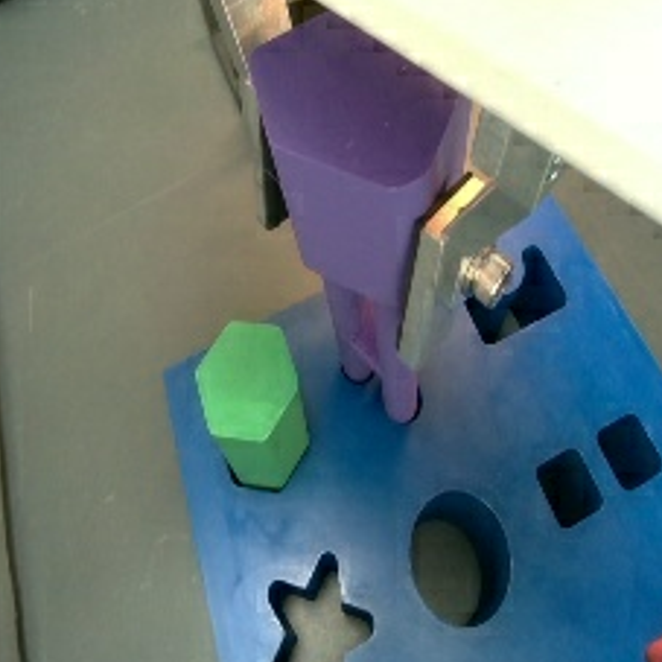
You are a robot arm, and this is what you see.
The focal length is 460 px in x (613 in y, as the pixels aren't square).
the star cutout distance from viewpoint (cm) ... 23.8
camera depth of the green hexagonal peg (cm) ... 17.5
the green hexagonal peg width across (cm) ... 3.6
